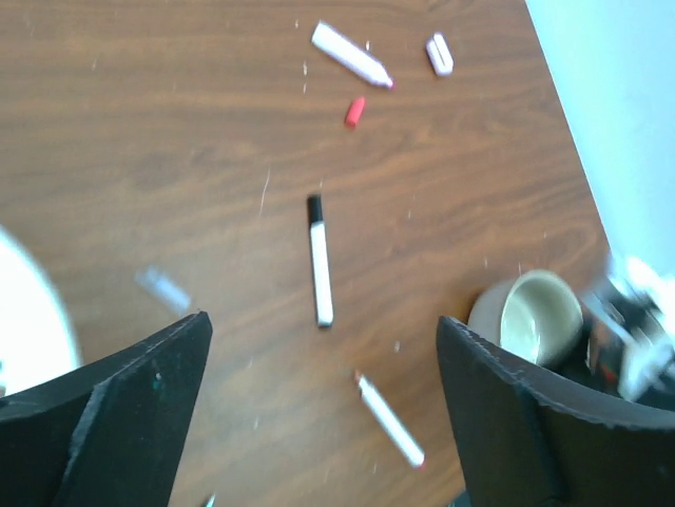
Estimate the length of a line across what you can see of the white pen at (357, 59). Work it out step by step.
Physical size ≈ 10.1 cm
Edge pixels: (315, 30), (393, 85)
Size in the image = sqrt((393 - 315)^2 + (85 - 30)^2) = 95 px
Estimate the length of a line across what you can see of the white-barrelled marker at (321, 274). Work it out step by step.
Physical size ≈ 12.0 cm
Edge pixels: (314, 194), (326, 326)
Size in the image = sqrt((326 - 314)^2 + (326 - 194)^2) = 133 px
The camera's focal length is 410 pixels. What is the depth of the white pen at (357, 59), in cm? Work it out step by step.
Depth = focal length * physical size / size in the image = 410 * 10.1 / 95 = 43.6 cm
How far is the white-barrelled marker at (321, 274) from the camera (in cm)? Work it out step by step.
Depth = focal length * physical size / size in the image = 410 * 12.0 / 133 = 37.0 cm
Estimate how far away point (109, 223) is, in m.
0.300
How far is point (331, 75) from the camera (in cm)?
42.5
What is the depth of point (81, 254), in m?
0.288
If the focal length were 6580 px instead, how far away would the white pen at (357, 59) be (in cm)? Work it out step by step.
Depth = focal length * physical size / size in the image = 6580 * 10.1 / 95 = 699.6 cm
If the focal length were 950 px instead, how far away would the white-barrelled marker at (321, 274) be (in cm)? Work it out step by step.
Depth = focal length * physical size / size in the image = 950 * 12.0 / 133 = 85.7 cm
